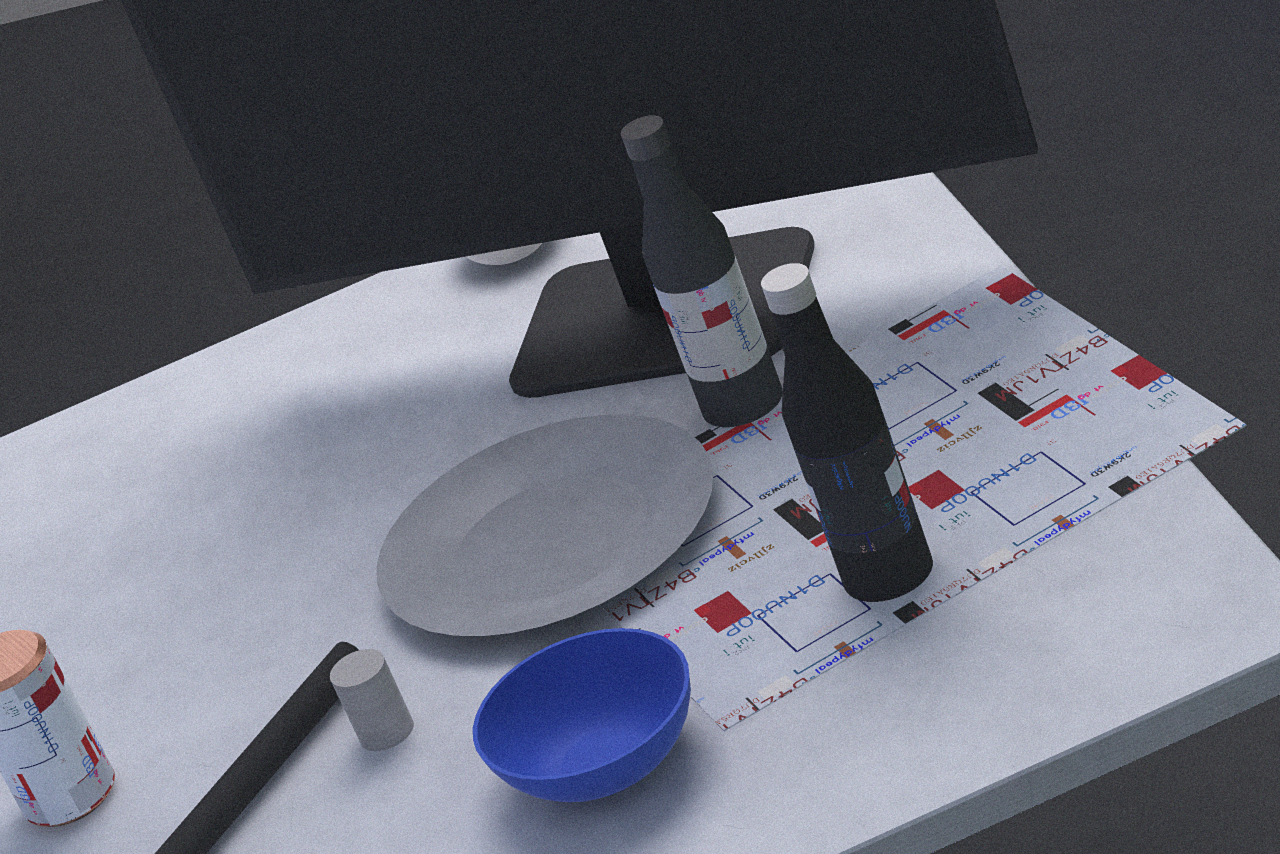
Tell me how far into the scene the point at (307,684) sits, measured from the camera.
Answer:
Roughly 219 centimetres.
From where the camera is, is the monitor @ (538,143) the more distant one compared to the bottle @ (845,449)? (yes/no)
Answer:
Yes.
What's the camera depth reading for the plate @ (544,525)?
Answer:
Roughly 229 centimetres.
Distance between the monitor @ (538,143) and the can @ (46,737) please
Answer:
Roughly 58 centimetres.
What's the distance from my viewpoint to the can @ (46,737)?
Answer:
Roughly 215 centimetres.
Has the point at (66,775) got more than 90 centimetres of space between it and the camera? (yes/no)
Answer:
Yes.
